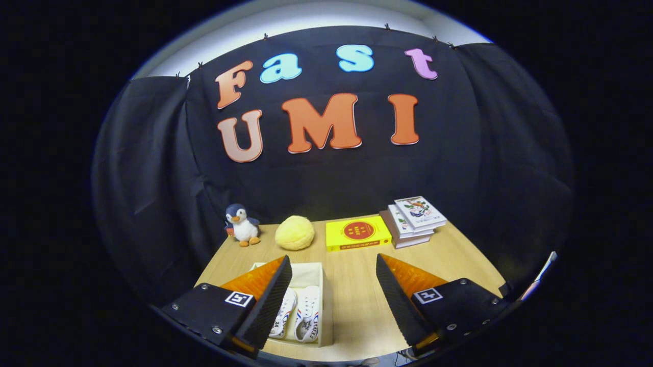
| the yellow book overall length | 10.2 in. |
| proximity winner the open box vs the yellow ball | The open box. |
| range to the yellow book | 25.7 in. |
